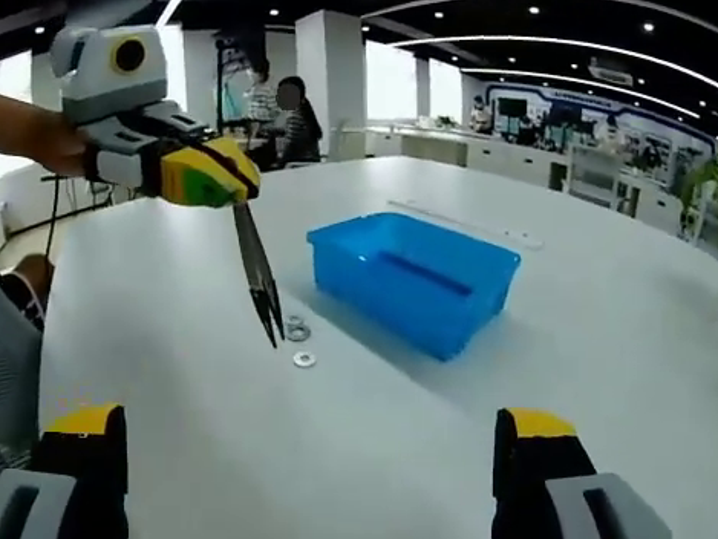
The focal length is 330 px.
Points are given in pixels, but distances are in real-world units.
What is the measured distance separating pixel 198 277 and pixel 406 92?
612.5 cm

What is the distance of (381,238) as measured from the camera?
0.369 m

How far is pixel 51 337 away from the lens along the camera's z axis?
0.193 meters

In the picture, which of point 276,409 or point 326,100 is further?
point 326,100

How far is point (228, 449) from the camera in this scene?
0.146 m

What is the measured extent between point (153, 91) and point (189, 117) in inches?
1.54

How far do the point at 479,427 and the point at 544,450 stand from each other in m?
0.111

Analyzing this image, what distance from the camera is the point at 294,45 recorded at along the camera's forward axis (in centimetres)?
410.8

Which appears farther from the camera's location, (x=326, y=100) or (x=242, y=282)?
(x=326, y=100)

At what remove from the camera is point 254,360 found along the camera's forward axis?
0.704 ft

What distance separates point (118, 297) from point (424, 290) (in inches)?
12.44

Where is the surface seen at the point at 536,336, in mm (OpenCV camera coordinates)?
(157, 57, 249)

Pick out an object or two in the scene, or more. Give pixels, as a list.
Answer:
- tweezers (259, 268)

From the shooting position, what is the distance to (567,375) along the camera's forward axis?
203 millimetres

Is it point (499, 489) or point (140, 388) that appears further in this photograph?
point (140, 388)

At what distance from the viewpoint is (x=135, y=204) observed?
1.999 ft

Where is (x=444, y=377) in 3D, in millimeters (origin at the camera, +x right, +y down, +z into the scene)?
(61, 74, 210)

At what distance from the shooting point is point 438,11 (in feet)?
11.300
